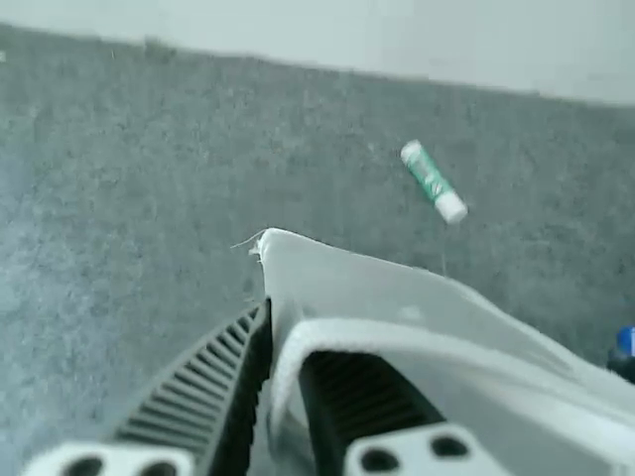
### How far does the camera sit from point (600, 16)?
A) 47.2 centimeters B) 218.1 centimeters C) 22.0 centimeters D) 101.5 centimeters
A

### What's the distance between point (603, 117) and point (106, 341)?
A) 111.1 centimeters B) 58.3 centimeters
B

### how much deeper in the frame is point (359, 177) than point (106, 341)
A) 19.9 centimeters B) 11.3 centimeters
B

